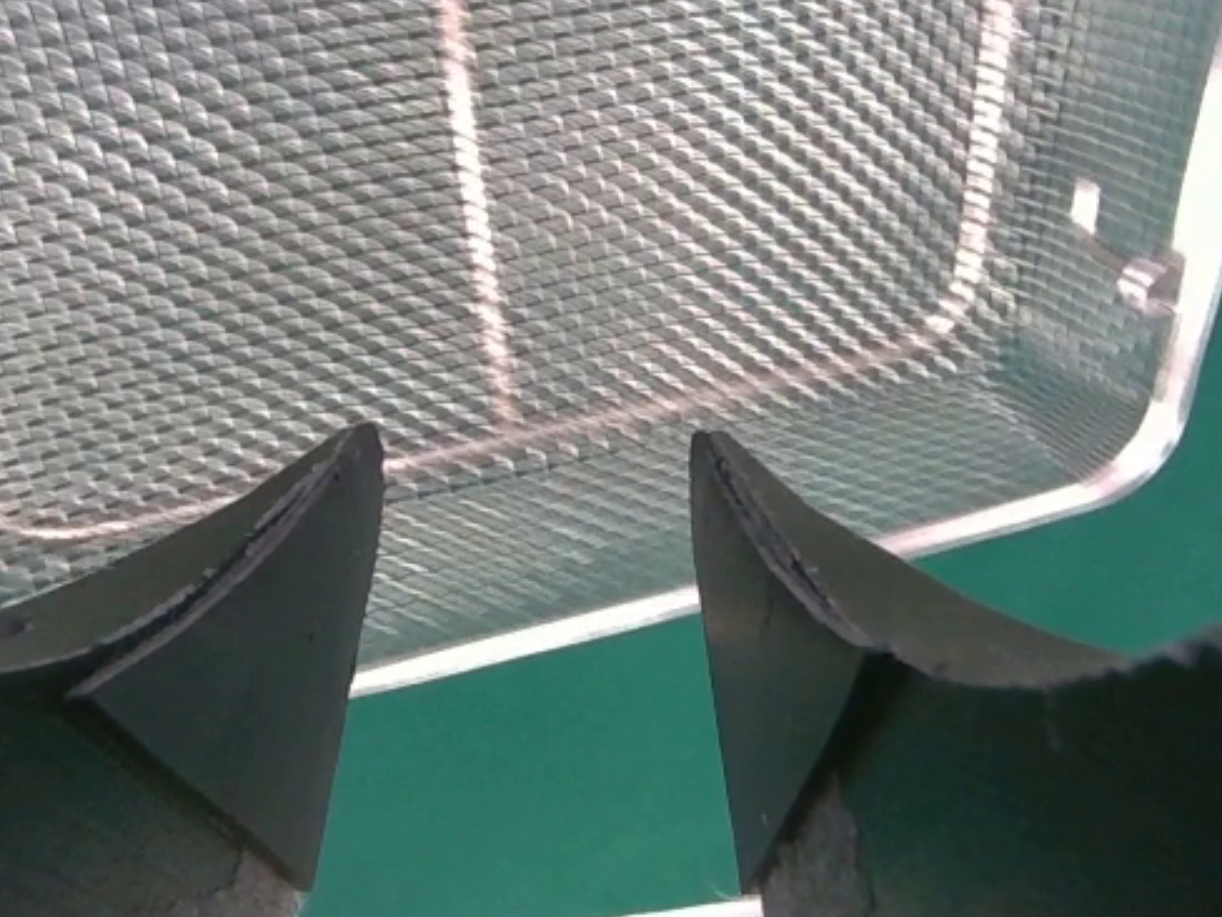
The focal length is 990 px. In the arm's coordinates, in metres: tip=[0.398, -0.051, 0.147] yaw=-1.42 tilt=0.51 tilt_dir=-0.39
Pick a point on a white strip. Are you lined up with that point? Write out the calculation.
White strip: pixel (469, 161)
Where the gripper would land: (426, 194)
Error right in the image ≈ 0.011 m
Error up in the image ≈ 0.008 m
Image right, in the arm's axes = (cos(yaw), sin(yaw)) = (cos(-1.42), sin(-1.42)) = (0.150, -0.989)
Image up, in the arm's axes = (-sin(yaw), cos(yaw)) = (0.989, 0.150)
Move = error right * image right + error up * image up = 0.011 * (0.150, -0.989) + 0.008 * (0.989, 0.150) = (0.010, -0.010) m
New position = tip + move = (0.398, -0.051) + (0.010, -0.010) = (0.408, -0.061) m
Distance to move = sqrt(0.010^2 + (-0.010)^2) = 0.014 m
Lined up (within 0.02 m)? 0.014 < 0.02, so yes
